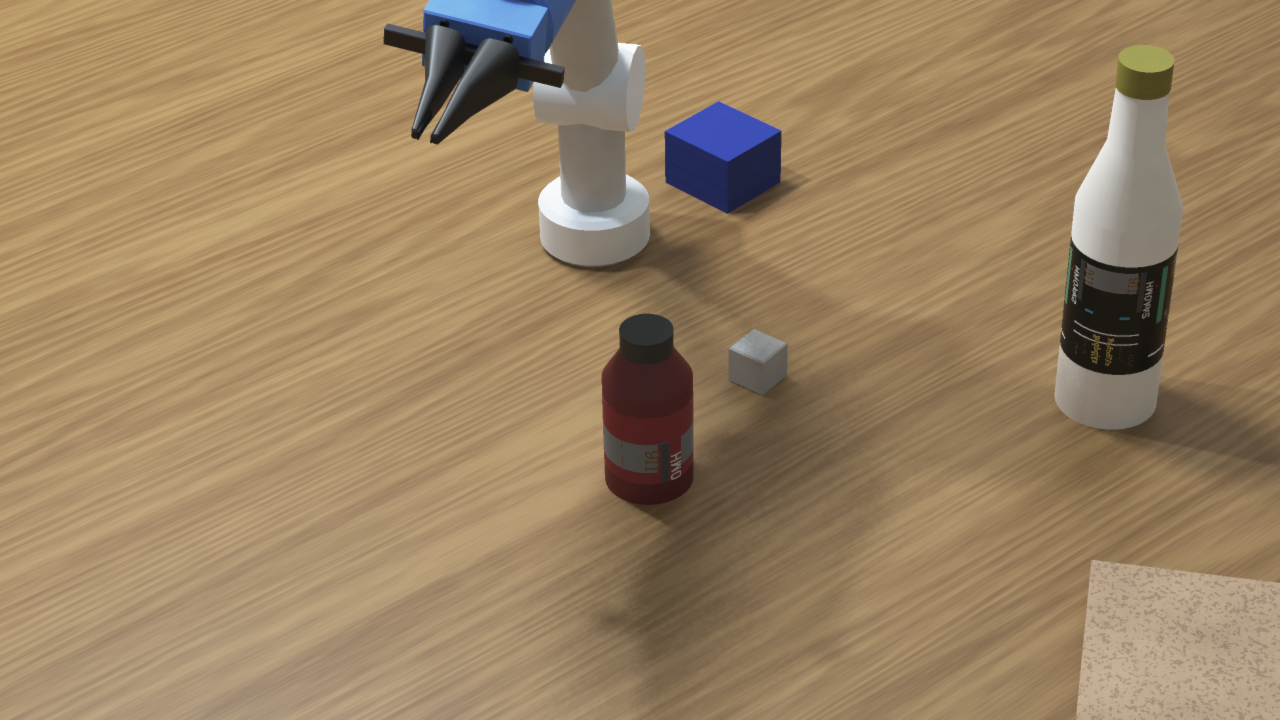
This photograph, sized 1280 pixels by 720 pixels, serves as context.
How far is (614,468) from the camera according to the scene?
1.380 m

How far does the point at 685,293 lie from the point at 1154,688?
44.6 centimetres

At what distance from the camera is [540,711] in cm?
125.4

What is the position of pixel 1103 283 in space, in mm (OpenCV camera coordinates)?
(261, -43, 1375)

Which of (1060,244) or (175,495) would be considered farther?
(1060,244)

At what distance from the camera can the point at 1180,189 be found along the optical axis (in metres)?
1.639

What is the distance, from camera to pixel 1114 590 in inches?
50.78

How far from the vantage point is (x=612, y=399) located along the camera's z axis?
1.351 m

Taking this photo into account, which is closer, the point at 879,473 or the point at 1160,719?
the point at 1160,719

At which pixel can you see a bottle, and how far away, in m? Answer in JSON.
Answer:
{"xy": [1122, 256], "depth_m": 1.360}

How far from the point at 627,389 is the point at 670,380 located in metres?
0.024

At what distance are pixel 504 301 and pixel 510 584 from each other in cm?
26.9

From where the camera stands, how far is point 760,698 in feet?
4.128

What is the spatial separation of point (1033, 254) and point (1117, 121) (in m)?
0.254

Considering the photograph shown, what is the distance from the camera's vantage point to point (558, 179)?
1.597 m

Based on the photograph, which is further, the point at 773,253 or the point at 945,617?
the point at 773,253

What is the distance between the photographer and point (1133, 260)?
4.465 ft

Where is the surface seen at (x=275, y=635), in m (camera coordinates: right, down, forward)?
(-0.194, 0.147, 1.303)
